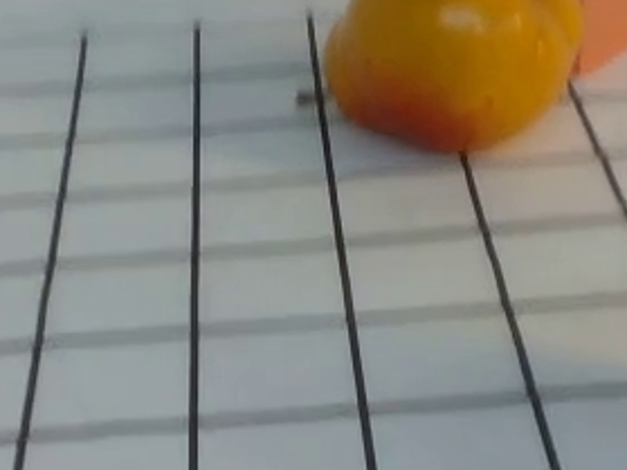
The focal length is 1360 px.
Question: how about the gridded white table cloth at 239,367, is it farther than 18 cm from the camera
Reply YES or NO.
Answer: YES

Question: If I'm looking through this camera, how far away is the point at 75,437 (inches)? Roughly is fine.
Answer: 15 in

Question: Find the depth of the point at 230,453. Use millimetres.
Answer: 373 mm

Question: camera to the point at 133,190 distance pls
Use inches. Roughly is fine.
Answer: 19 in

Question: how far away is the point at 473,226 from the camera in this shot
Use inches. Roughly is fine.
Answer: 18 in

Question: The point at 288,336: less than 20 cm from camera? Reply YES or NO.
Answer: NO

